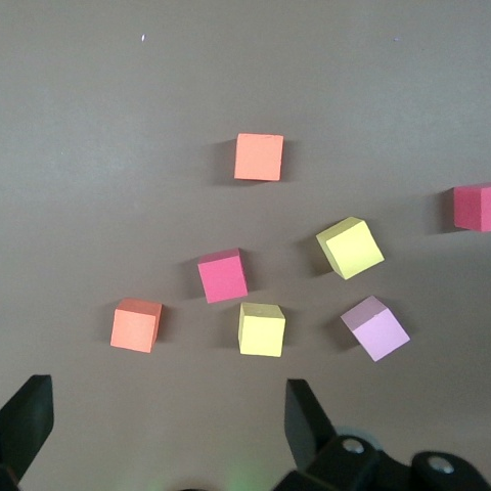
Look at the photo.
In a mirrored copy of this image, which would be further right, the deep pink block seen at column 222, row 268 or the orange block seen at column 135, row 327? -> The orange block
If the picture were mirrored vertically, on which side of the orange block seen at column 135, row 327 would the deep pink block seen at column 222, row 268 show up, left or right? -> Right
